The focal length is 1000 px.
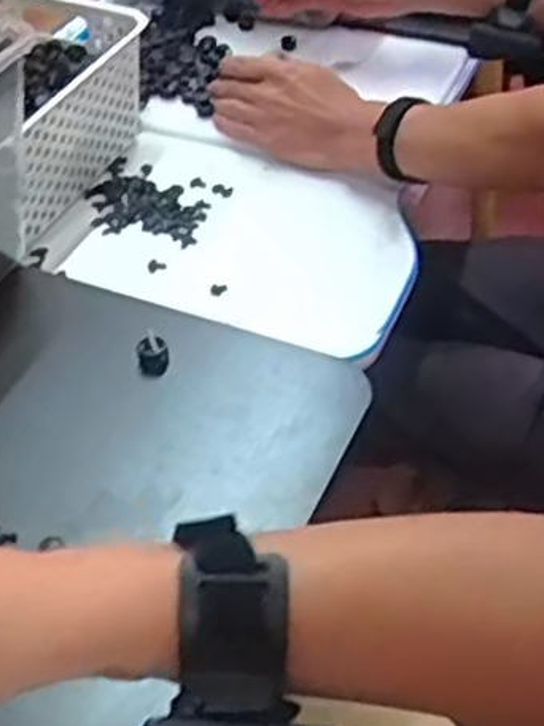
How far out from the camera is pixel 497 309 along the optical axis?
1053 mm

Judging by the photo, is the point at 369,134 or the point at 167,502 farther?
the point at 369,134

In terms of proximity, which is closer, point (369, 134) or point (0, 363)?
point (0, 363)

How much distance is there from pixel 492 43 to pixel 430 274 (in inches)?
9.63

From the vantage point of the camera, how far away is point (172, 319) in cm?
63.4

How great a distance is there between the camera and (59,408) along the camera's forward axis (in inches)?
21.68

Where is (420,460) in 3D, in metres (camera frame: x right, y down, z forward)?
(0.147, 0.097, 0.985)

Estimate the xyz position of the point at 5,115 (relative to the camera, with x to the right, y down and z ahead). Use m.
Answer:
(-0.157, -0.146, 0.589)

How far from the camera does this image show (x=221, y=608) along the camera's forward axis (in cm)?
32.4

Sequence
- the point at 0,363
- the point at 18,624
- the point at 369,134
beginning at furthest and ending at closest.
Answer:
the point at 369,134 → the point at 0,363 → the point at 18,624

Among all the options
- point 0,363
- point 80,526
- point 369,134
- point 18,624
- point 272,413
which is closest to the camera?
point 18,624

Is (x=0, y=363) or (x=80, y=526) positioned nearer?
(x=80, y=526)

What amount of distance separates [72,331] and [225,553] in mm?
313

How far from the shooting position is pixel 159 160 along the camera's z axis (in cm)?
93.3

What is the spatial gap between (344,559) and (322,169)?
24.48 inches

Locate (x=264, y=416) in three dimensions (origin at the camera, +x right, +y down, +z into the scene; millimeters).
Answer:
(-4, 28, 528)

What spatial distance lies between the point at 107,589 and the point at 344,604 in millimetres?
84

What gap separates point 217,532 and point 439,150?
1.710 feet

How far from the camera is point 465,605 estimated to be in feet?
1.138

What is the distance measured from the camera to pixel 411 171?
827 millimetres

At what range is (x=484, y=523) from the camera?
0.354 metres

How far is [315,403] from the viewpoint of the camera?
20.99 inches

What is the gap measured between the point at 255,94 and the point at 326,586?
2.138 ft
